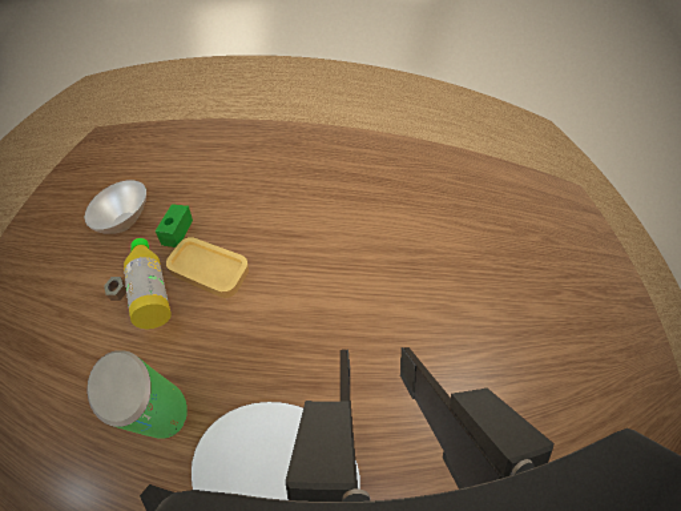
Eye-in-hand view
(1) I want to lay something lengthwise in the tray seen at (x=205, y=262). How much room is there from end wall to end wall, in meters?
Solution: Approximately 0.107 m
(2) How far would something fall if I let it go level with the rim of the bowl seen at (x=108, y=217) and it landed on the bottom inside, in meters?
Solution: Approximately 0.048 m
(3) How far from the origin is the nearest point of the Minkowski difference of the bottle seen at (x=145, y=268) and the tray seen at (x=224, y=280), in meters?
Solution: Approximately 0.010 m
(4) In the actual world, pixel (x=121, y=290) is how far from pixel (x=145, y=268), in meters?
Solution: Approximately 0.074 m
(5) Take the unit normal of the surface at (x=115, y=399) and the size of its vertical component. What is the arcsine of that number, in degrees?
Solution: Approximately 90°
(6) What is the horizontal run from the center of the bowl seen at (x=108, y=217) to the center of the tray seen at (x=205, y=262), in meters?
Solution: Approximately 0.221 m
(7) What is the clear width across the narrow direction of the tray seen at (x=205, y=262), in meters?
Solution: Approximately 0.051 m
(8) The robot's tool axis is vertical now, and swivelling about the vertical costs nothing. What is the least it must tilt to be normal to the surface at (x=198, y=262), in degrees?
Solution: Approximately 0°
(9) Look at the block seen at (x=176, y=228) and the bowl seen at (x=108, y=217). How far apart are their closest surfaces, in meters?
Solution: Approximately 0.048 m
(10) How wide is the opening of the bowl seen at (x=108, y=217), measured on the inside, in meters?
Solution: Approximately 0.127 m
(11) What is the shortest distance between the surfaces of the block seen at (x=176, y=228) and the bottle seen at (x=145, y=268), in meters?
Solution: Approximately 0.020 m
